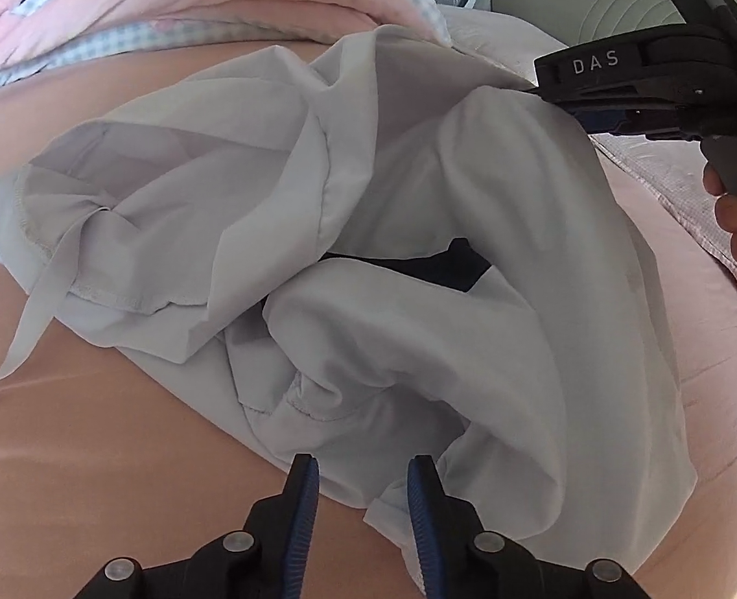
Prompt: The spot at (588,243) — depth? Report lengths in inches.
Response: About 4.9 inches

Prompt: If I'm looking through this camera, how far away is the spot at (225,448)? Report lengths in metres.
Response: About 0.146 metres

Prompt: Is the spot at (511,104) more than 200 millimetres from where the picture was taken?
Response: No

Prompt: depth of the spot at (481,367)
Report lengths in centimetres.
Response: About 10.9 centimetres

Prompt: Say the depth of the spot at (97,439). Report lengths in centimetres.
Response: About 13.5 centimetres

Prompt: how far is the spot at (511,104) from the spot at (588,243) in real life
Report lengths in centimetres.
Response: About 6.7 centimetres

